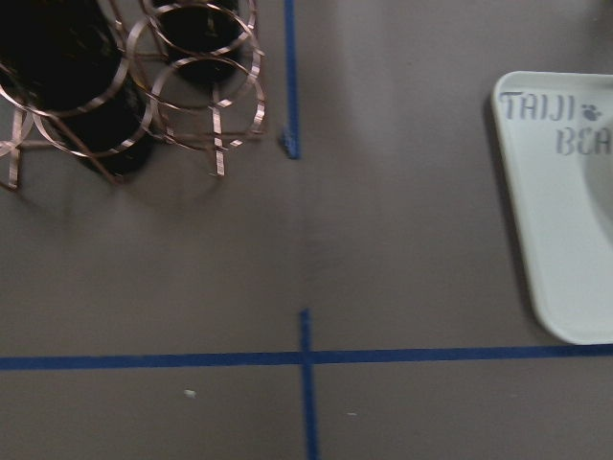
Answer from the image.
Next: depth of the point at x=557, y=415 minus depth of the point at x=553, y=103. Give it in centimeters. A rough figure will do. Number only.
-8

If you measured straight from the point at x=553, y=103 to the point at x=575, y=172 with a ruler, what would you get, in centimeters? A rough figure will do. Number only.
8

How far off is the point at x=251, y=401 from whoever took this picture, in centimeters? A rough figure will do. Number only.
35

